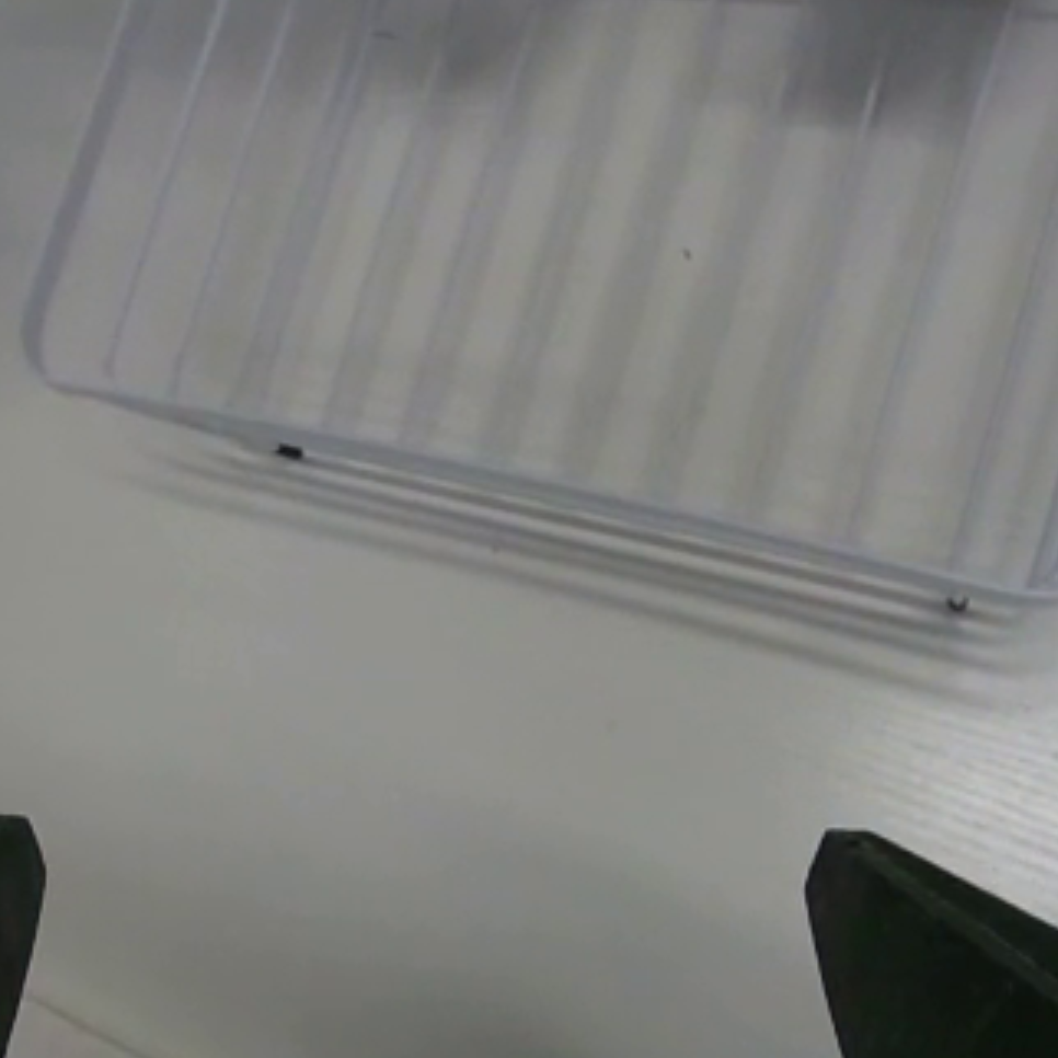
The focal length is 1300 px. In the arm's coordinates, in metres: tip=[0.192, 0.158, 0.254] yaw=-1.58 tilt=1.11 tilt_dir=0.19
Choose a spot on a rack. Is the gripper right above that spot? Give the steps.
Rack: at (681, 234)
Where the gripper would land: (745, 914)
Gap right in the picture ≈ -0.007 m
Gap up in the picture ≈ 0.222 m
Picture right, in the arm's axes = (cos(yaw), sin(yaw)) = (cos(-1.58), sin(-1.58)) = (-0.009, -1.000)
Picture up, in the arm's axes = (-sin(yaw), cos(yaw)) = (1.000, -0.009)
Move = gap right · picture right + gap up · picture up = -0.007 · (-0.009, -1.000) + 0.222 · (1.000, -0.009) = (0.222, 0.005) m
New position = tip + move = (0.192, 0.158) + (0.222, 0.005) = (0.414, 0.163) m
Length of the move = √(0.222² + 0.005²) = 0.222 m
Lined up (within 0.02 m)? 0.222 ≥ 0.02, so no
